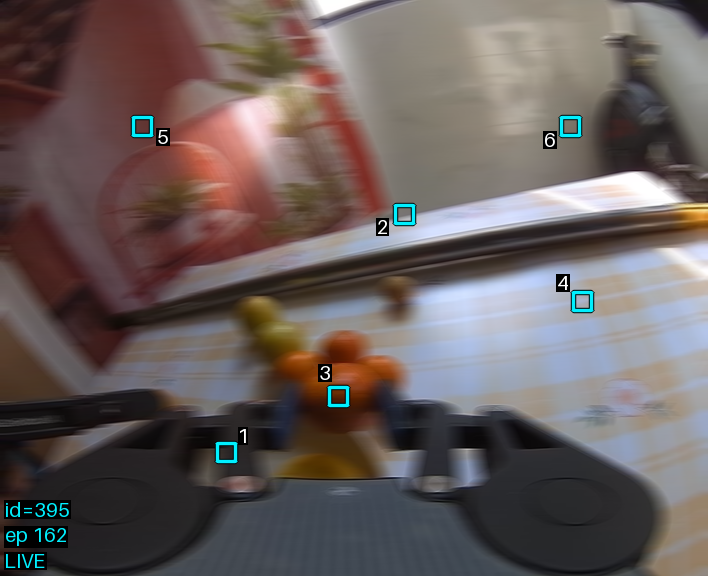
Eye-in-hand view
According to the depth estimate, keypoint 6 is 954 mm from the camera.
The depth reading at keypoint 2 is 1405 mm.
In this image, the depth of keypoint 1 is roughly 70 mm.
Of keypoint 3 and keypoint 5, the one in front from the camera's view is keypoint 3.
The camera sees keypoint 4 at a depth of 221 mm.
